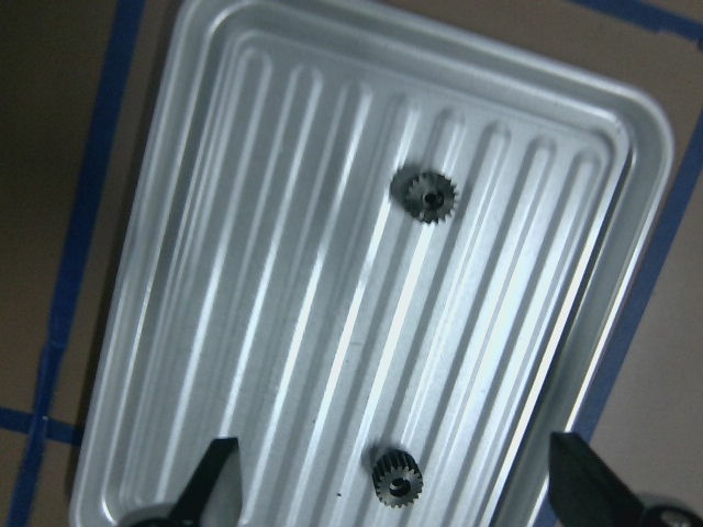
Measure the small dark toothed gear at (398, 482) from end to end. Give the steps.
Real size ≈ 2.4 cm
Endpoints: (390, 452), (404, 505)
Size in the image = sqrt((404 - 390)^2 + (505 - 452)^2) = 55 px
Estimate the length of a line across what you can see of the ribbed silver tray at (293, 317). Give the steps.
Real size ≈ 20.8 cm
Endpoints: (125, 241), (601, 350)
Size in the image = sqrt((601 - 125)^2 + (350 - 241)^2) = 488 px
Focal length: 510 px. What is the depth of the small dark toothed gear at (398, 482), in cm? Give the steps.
Depth = focal length * real size / size in the image = 510 * 2.4 / 55 = 22.3 cm
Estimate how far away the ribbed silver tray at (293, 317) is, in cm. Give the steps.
Depth = focal length * real size / size in the image = 510 * 20.8 / 488 = 21.7 cm
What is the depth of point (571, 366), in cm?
22.8
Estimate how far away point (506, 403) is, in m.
0.232
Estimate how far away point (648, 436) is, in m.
0.239
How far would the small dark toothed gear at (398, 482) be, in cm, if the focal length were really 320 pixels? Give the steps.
Depth = focal length * real size / size in the image = 320 * 2.4 / 55 = 14.0 cm
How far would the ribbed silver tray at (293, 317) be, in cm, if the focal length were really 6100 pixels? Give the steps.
Depth = focal length * real size / size in the image = 6100 * 20.8 / 488 = 260.0 cm
